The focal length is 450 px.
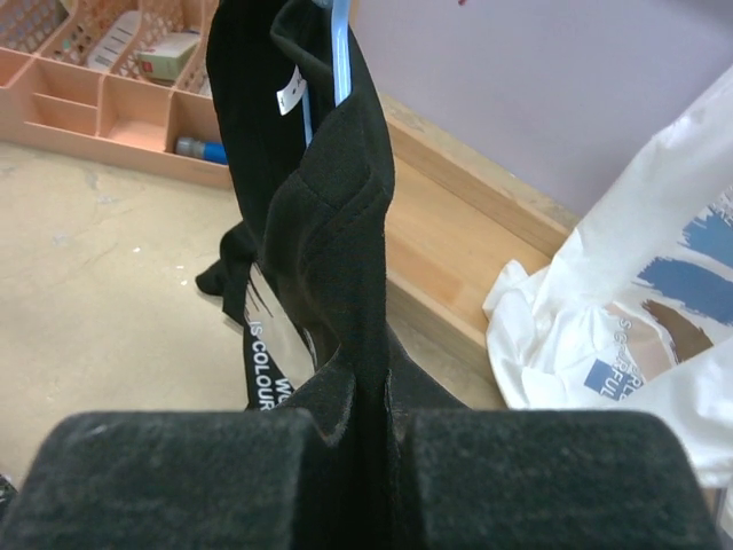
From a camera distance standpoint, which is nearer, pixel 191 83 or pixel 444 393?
pixel 444 393

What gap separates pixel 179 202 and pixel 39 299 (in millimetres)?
186

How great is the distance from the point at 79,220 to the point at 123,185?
69 mm

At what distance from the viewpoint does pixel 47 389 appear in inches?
16.76

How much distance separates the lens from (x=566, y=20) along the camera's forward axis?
55.0 centimetres

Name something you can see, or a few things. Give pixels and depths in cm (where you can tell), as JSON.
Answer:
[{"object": "hanger", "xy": [339, 52]}, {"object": "black cloth", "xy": [332, 229], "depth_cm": 10.4}]

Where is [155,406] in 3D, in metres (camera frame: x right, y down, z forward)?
(-0.214, 0.122, 0.436)

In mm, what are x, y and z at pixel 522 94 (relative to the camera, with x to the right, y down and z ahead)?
(213, -267, 639)

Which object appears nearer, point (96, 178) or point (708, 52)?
point (708, 52)

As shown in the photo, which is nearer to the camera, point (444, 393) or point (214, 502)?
point (214, 502)

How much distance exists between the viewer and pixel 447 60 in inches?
26.39

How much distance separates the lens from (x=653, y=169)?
50.5cm

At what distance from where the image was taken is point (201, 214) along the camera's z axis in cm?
56.0

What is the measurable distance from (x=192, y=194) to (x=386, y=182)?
0.526 m

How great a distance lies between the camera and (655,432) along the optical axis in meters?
0.033

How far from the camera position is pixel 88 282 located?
48.6 cm

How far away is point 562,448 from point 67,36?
0.793m

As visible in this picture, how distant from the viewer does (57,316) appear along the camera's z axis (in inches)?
18.19
